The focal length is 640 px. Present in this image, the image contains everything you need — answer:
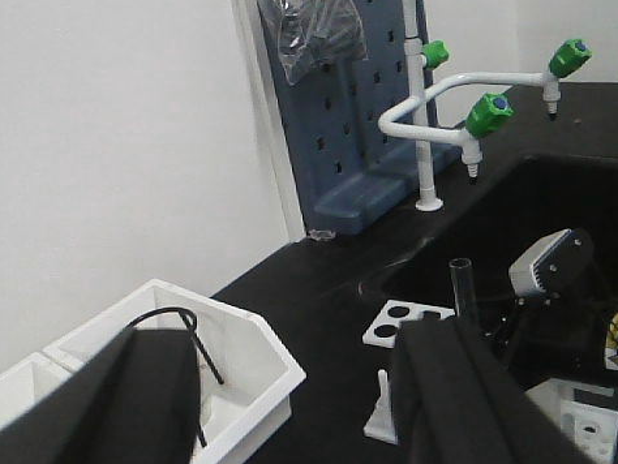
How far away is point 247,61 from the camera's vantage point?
93.2 centimetres

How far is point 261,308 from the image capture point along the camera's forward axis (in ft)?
2.970

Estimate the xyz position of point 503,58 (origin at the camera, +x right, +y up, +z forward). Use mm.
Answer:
(470, 419, 1541)

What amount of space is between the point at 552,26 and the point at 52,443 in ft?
5.338

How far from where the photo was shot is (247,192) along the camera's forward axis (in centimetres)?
97.8

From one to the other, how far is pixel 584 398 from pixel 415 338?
0.571 meters

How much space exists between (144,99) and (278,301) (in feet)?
1.091

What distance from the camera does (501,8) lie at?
1491 millimetres

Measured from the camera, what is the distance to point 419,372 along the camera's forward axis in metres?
0.109

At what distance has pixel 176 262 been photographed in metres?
0.901

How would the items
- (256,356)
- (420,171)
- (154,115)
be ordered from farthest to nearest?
(420,171)
(154,115)
(256,356)

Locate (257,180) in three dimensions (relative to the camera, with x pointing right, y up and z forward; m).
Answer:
(-0.079, 0.079, 0.991)

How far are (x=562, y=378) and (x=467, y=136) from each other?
355 millimetres

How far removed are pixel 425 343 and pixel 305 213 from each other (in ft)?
3.086

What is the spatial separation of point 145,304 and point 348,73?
0.525 metres

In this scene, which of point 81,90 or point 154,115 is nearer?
point 81,90

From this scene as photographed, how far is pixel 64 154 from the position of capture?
2.450 ft

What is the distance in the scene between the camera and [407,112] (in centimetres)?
97.4

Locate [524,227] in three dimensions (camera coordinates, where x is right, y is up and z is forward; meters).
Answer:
(0.407, 0.009, 1.220)

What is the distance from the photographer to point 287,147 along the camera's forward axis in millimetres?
1006

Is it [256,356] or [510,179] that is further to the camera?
[510,179]

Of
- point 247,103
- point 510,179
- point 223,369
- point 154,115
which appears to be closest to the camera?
point 223,369

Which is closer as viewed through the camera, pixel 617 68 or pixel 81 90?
pixel 81 90
